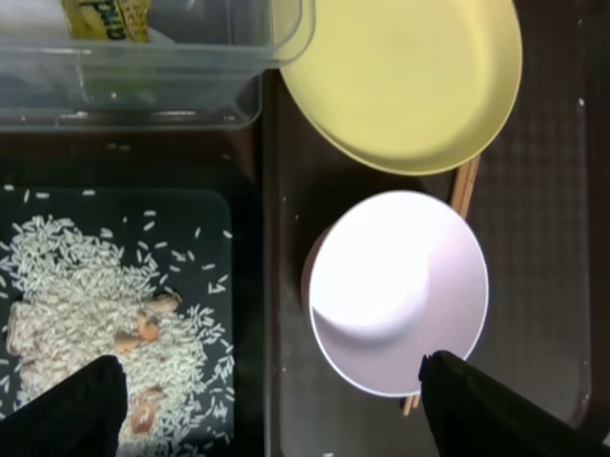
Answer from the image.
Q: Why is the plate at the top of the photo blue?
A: The plate isn't blue; it's yellow.
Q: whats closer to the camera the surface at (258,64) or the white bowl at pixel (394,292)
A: The surface at (258,64) is nearer the lens.
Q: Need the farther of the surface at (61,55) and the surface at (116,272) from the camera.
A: I'd go with the surface at (116,272).
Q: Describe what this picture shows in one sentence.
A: From above, a white bowl and a yellow plate sit on a dark surface with wooden sticks under them, beside a black tray scattered with rice-like grains and a clear plastic container holding a yellow packet, with two dark gripper fingers at the bottom edge.
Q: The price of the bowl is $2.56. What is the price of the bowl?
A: $2.56
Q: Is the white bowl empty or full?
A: It's empty.
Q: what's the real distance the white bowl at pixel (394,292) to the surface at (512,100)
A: Straight line: 6.3 in.
